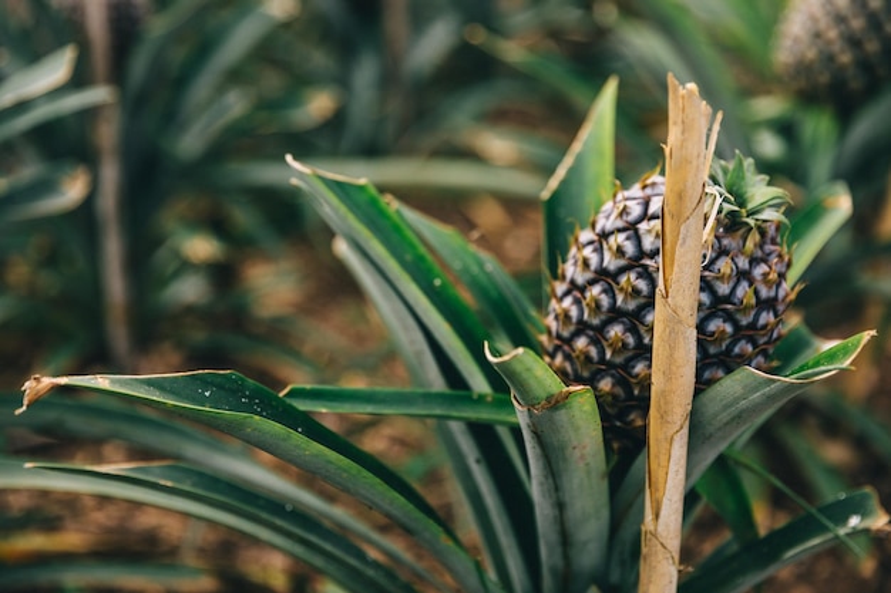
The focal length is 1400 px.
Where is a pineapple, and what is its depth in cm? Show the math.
Pixel: (628, 292)
Edge pixels: (562, 377), (787, 201)
Apparent size = sqrt((787 - 562)^2 + (377 - 201)^2) = 286 px
Actual size: about 14.2 cm
Depth = focal length * actual size / apparent size = 1400 * 14.2 / 286 = 69.5 cm
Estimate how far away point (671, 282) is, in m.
0.63
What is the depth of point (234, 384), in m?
0.67
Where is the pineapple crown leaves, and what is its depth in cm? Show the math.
Pixel: (746, 192)
Edge pixels: (712, 164), (787, 223)
Apparent size = sqrt((787 - 712)^2 + (223 - 164)^2) = 95 px
Actual size: about 4.7 cm
Depth = focal length * actual size / apparent size = 1400 * 4.7 / 95 = 69.3 cm
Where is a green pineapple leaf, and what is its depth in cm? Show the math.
Pixel: (404, 403)
Edge pixels: (282, 394), (513, 408)
Apparent size = sqrt((513 - 282)^2 + (408 - 394)^2) = 231 px
Actual size: about 11.6 cm
Depth = focal length * actual size / apparent size = 1400 * 11.6 / 231 = 70.3 cm
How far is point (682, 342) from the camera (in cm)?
64.0
